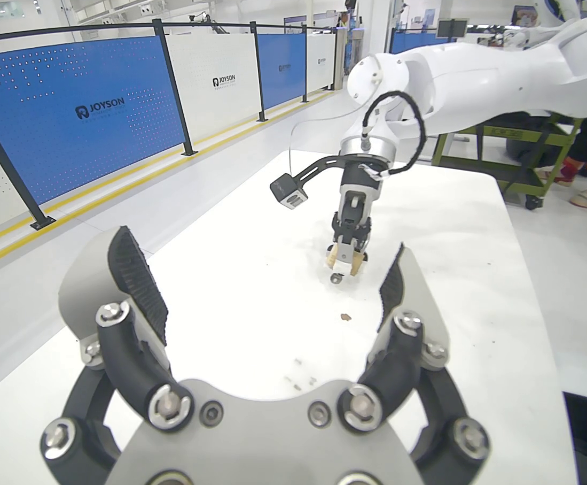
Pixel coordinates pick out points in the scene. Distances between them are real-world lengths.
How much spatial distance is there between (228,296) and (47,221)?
2026mm

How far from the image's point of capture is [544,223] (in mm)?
1610

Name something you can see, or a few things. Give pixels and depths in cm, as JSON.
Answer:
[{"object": "key", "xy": [334, 278], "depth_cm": 37.6}]

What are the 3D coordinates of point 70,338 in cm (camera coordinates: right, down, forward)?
(-29.9, 13.0, 31.0)

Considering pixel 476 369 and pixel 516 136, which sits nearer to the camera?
pixel 476 369

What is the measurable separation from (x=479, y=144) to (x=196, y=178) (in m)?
2.07

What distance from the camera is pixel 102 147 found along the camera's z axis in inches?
70.57

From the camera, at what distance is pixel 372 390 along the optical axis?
6.7 centimetres

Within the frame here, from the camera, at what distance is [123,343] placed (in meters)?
0.07

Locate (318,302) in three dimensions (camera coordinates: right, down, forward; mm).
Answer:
(35, 84, 366)

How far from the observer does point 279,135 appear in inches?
119.69

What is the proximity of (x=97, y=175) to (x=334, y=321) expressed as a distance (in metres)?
2.26

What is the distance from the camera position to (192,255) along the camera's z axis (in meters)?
0.45

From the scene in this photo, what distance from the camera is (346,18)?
14.460ft

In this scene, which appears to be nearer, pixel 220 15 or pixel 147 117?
pixel 147 117

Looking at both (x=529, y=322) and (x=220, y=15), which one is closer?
(x=529, y=322)

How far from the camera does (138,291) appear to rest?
0.288 ft

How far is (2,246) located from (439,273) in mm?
2252
